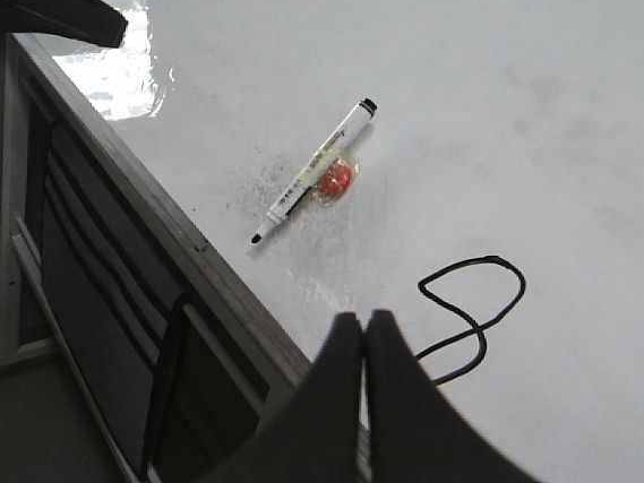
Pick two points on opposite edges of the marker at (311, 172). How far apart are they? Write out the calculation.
True size ≈ 14.2 cm
Edges: (252, 243), (371, 102)
Apparent size = sqrt((371 - 252)^2 + (243 - 102)^2) = 185 px
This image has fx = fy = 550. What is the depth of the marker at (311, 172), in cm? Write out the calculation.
Depth = focal length * true size / apparent size = 550 * 14.2 / 185 = 42.2 cm
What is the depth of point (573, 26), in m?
0.404
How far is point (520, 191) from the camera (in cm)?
36.5
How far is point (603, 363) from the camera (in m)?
0.301
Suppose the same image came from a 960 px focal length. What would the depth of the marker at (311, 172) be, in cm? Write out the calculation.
Depth = focal length * true size / apparent size = 960 * 14.2 / 185 = 73.7 cm
